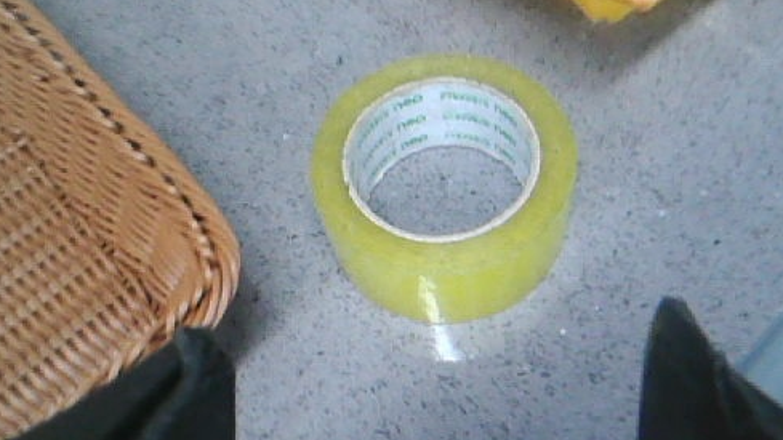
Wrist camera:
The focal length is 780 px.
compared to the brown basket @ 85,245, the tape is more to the right in this shot.
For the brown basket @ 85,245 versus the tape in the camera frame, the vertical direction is down.
